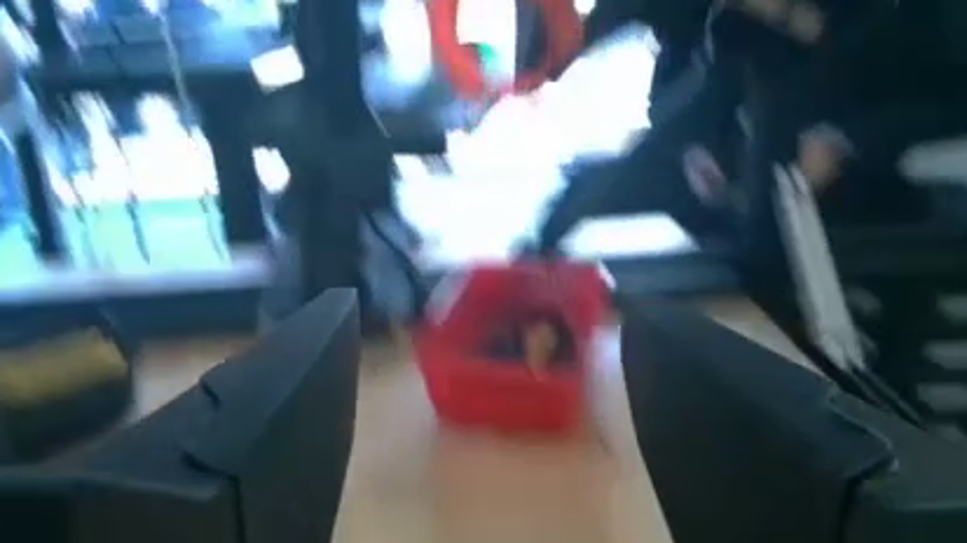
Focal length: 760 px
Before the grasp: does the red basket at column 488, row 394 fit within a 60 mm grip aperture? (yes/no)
no
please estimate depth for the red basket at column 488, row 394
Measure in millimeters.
Approximately 479 mm.
